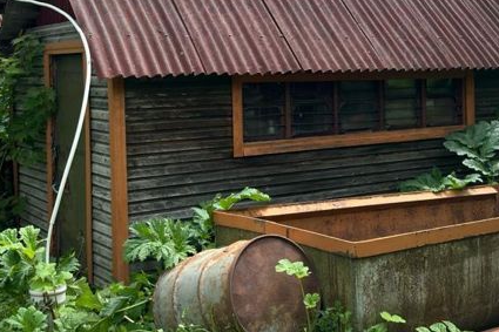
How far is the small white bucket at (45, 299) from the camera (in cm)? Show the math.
Opposite edges: (30, 301), (67, 296)
True size ≈ 27.7 cm
Size in the image = √((67 - 30)² + (301 - 296)²) = 37 px
Focal length ≈ 690 px
Distance from the camera = focal length · true size / size in the image = 690 · 27.7 / 37 = 516.6 cm
